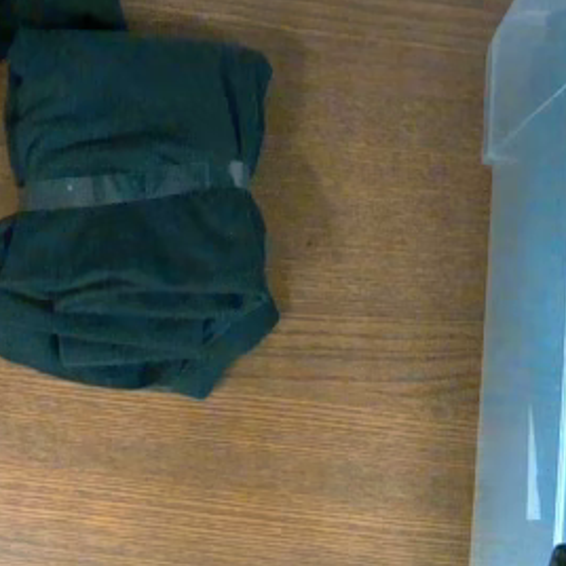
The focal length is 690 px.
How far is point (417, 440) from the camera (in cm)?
31.7
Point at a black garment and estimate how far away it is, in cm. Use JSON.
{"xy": [117, 292], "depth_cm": 28.3}
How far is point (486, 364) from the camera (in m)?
0.314
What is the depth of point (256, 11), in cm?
33.7
